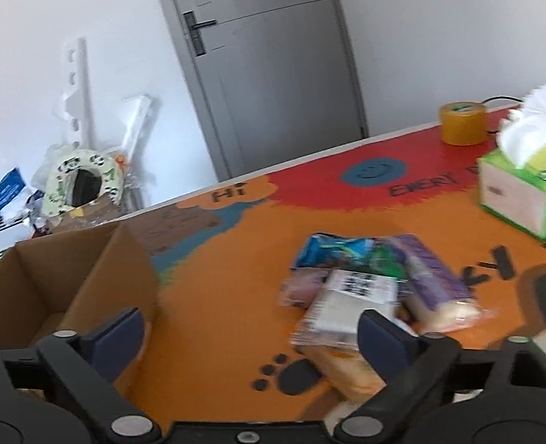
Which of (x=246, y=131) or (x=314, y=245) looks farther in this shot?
(x=246, y=131)

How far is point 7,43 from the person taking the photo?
149.7cm

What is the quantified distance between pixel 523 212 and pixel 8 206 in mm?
2164

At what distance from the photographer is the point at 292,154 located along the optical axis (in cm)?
206.1

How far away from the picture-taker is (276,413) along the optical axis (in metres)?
0.242

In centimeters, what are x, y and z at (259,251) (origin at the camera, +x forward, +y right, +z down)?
(42.5, -1.4, 3.1)

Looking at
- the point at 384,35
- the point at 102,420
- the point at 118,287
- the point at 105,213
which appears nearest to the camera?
the point at 102,420

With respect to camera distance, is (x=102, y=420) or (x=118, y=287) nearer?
(x=102, y=420)

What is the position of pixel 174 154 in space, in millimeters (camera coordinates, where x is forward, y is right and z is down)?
(1928, -494, -342)

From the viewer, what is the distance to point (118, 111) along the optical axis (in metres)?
1.775

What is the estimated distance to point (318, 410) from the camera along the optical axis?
0.775 feet

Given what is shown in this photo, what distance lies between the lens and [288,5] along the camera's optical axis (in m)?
1.722

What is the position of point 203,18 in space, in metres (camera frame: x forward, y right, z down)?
(1.675, -0.318, -0.970)

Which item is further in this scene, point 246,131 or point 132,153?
point 246,131

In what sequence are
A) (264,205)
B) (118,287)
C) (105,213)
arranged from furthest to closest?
1. (105,213)
2. (264,205)
3. (118,287)

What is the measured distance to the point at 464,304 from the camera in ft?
0.819

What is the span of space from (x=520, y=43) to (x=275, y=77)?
130.5 centimetres

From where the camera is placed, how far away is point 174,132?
6.175 feet

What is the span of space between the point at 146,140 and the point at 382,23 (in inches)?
48.86

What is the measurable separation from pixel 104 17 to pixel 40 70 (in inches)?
16.62

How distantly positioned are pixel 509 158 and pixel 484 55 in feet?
2.574

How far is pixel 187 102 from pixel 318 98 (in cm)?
66.4

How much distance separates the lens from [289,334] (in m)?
0.306
